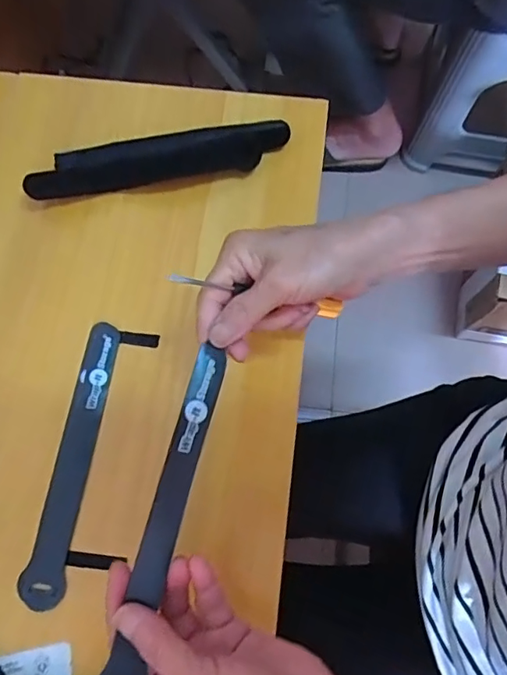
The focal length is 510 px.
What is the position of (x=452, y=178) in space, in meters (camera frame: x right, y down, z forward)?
(0.401, -0.322, 1.031)

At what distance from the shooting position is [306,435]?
505 millimetres

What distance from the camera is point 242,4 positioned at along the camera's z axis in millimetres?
1028

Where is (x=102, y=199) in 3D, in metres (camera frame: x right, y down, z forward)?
(-0.130, -0.120, 0.441)

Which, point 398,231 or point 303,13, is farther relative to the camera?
point 303,13

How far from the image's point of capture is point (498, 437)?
37.8 centimetres

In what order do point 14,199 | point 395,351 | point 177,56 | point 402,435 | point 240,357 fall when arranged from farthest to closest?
point 177,56 → point 395,351 → point 402,435 → point 14,199 → point 240,357

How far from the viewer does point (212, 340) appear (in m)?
0.31

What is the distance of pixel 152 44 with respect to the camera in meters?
1.02

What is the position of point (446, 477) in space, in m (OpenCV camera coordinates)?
(0.148, 0.107, 0.391)

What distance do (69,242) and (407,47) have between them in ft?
3.13

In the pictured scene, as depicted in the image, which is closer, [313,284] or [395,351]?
[313,284]

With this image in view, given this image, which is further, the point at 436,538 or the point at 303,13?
the point at 303,13

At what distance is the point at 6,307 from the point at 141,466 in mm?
184

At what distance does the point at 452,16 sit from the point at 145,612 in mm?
824

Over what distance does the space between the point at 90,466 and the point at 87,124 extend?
11.49 inches

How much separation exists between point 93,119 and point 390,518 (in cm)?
44.9

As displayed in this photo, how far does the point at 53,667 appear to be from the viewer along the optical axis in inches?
12.98

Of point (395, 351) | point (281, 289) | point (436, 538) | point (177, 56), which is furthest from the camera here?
point (177, 56)

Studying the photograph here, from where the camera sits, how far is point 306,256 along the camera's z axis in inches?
11.43

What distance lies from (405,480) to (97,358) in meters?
0.30

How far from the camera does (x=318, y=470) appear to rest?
49.1 centimetres

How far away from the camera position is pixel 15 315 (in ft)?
1.42
